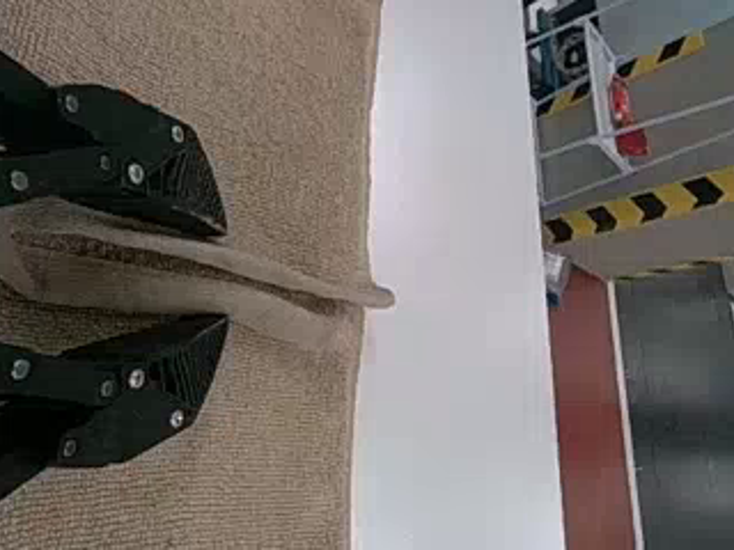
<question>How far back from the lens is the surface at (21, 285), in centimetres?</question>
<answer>around 16.5 cm</answer>
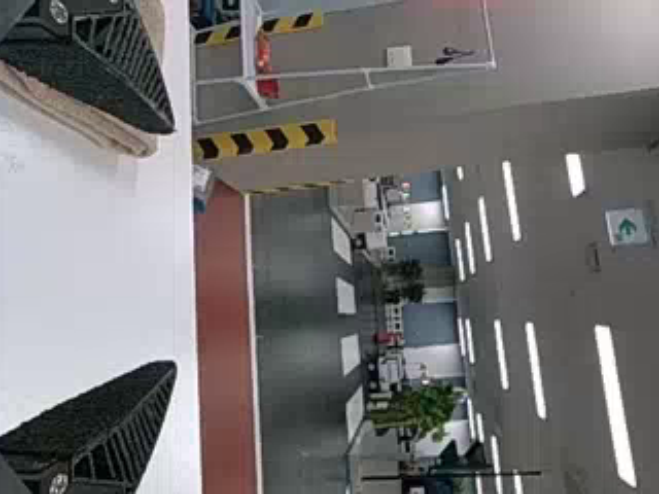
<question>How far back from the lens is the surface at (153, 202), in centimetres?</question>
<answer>around 55.6 cm</answer>
